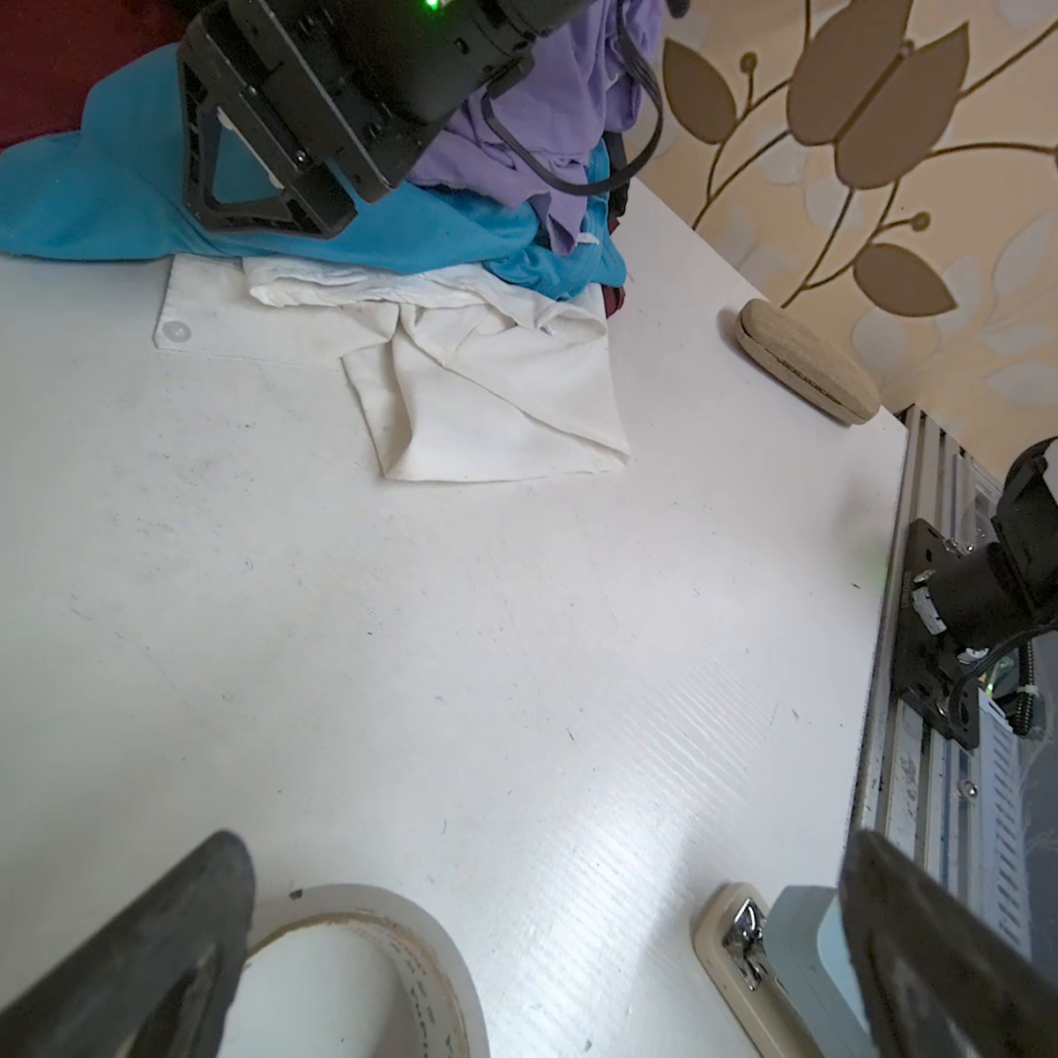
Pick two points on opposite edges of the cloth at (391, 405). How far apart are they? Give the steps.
Real size ≈ 11.7 cm
Endpoints: (388, 477), (397, 274)
Size in the image = √((397 - 388)² + (477 - 274)²) = 203 px
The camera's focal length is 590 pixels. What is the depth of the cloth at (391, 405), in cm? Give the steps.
Depth = focal length × real size / size in the image = 590 × 11.7 / 203 = 34.0 cm
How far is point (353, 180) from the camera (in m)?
0.230
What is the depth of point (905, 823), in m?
0.348
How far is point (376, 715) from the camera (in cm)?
24.6
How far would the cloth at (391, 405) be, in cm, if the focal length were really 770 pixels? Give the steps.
Depth = focal length × real size / size in the image = 770 × 11.7 / 203 = 44.4 cm
